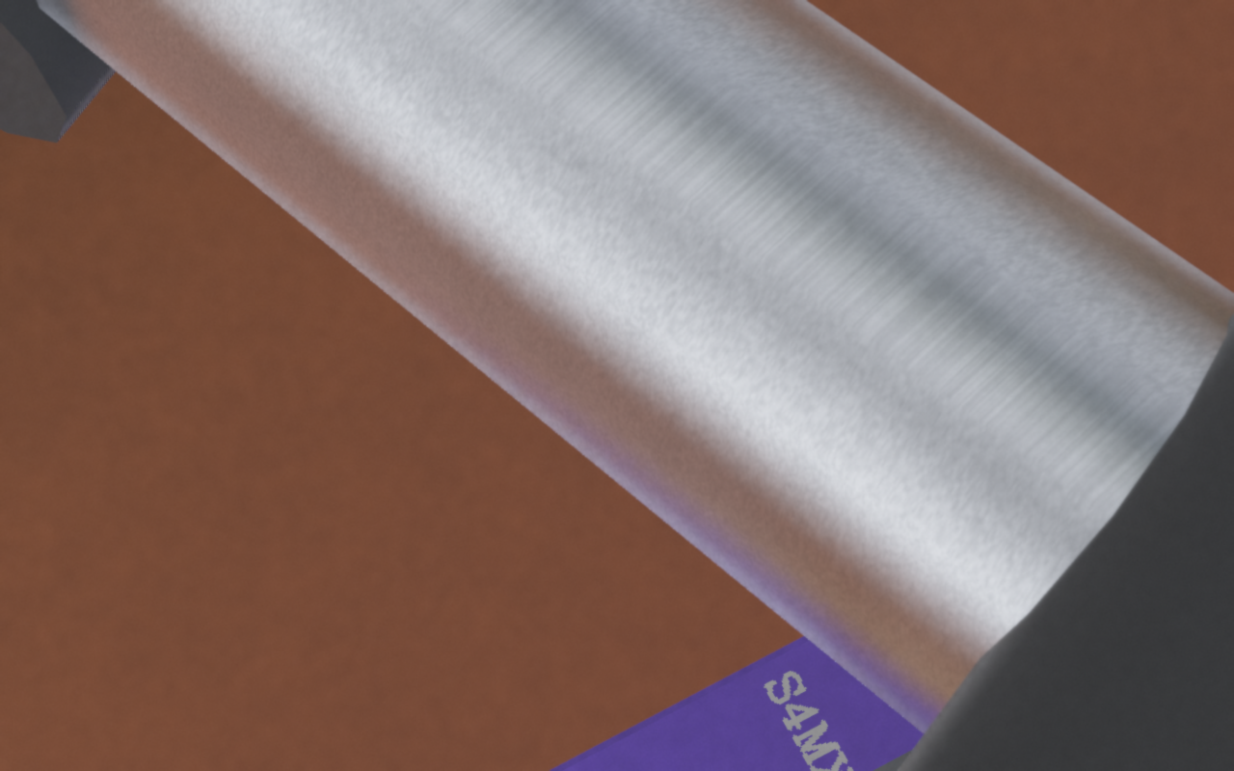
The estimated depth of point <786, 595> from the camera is 28.5 inches.
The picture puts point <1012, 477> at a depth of 26.9 inches.
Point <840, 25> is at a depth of 30.5 inches.
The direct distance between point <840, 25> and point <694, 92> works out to 1.6 inches.
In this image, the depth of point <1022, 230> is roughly 28.1 inches.
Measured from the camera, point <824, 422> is 27.8 inches away.
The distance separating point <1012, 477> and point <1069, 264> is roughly 1.6 inches.
